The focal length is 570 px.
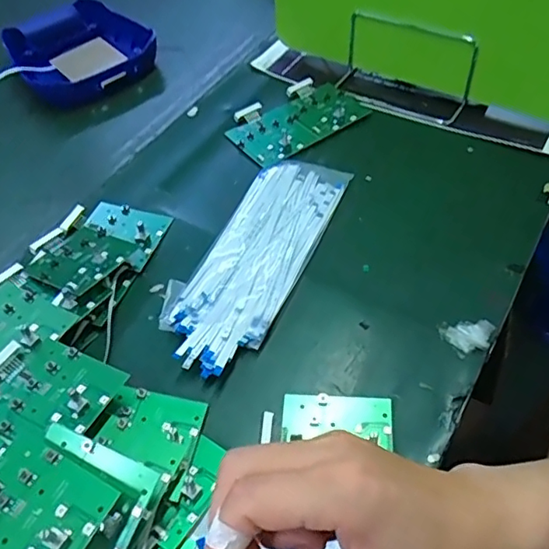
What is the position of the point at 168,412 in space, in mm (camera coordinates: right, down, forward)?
(-79, 103, 421)

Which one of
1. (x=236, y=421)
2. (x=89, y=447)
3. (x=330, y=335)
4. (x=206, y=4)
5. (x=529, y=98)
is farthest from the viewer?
(x=206, y=4)

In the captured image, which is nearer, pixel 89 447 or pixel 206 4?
pixel 89 447

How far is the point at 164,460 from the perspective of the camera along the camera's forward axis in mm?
385

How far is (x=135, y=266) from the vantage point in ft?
1.705

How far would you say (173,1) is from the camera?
3.355 ft

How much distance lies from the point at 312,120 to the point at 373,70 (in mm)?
127

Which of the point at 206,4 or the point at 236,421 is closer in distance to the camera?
the point at 236,421

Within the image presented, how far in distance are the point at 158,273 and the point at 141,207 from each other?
0.307 ft

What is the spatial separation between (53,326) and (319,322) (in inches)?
8.51

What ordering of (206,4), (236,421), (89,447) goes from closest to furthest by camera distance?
1. (89,447)
2. (236,421)
3. (206,4)

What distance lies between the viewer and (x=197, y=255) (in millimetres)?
529

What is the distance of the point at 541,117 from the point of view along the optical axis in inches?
23.69

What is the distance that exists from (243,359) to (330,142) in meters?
0.295

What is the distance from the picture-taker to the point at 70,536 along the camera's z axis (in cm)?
31.6

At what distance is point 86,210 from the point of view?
0.572 metres

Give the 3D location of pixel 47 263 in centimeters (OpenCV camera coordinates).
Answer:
(-20.5, -1.0, 51.0)

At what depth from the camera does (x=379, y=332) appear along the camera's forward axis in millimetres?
464

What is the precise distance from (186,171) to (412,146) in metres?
0.251

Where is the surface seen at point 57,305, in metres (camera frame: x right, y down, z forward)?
(-0.176, 0.026, 0.459)

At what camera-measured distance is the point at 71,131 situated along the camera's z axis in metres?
0.695

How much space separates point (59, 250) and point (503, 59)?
45.3 centimetres
